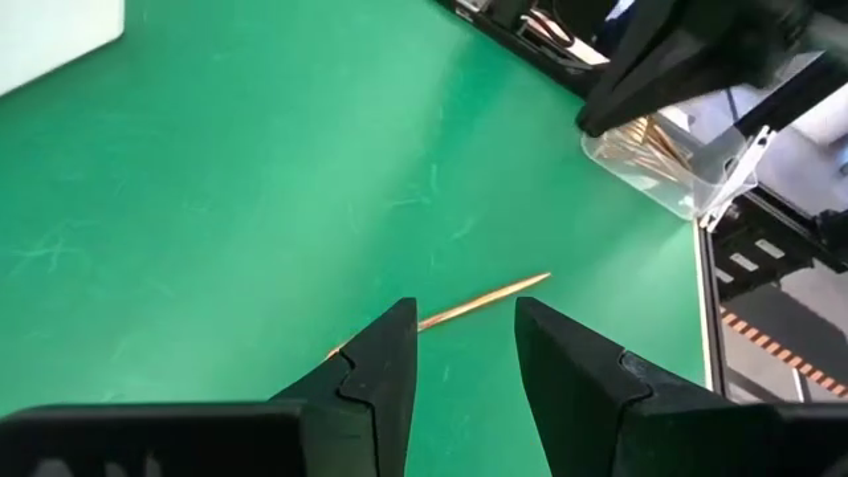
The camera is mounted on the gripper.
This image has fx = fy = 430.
the gold utensil at (484, 301) left/right from fingers: Right: 3.4 centimetres
